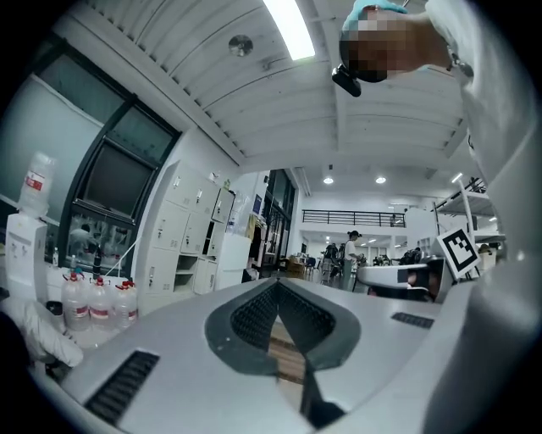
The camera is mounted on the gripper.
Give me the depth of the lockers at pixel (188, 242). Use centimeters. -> About 122 cm.
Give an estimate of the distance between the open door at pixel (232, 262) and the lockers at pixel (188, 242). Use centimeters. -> About 71 cm.
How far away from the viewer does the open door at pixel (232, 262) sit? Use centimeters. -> About 172 cm.
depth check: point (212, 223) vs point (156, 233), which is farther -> Point (212, 223).
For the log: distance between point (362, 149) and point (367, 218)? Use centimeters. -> About 442 cm.
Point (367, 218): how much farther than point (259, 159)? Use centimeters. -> About 247 cm.
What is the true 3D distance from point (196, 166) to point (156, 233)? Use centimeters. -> About 119 cm.
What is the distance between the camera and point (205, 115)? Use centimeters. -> About 155 cm.
